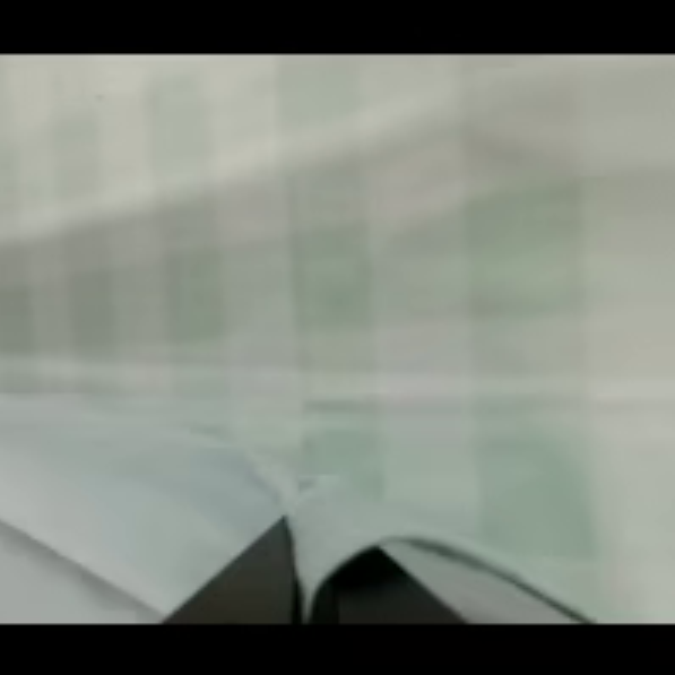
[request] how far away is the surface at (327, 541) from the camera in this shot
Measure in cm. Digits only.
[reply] 17.1
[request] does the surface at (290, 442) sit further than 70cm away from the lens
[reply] No
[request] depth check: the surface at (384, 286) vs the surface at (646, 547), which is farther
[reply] surface at (384, 286)
